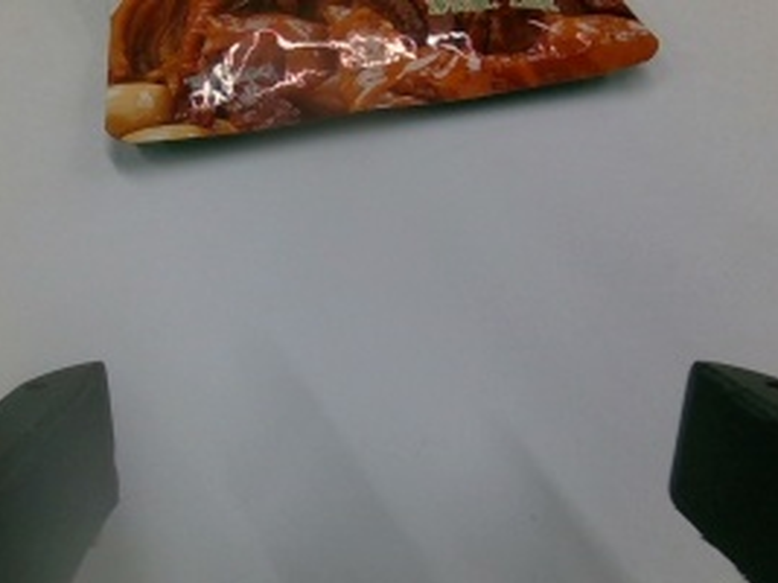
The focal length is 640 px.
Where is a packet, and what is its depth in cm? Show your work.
Pixel: (225, 65)
Edges: (109, 71), (613, 71)
Size in the image = 613 - 109 = 504 px
True size ≈ 14.7 cm
Depth = focal length * true size / size in the image = 640 * 14.7 / 504 = 18.7 cm
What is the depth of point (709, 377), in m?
0.08
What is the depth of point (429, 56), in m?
0.18
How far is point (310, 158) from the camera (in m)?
0.18
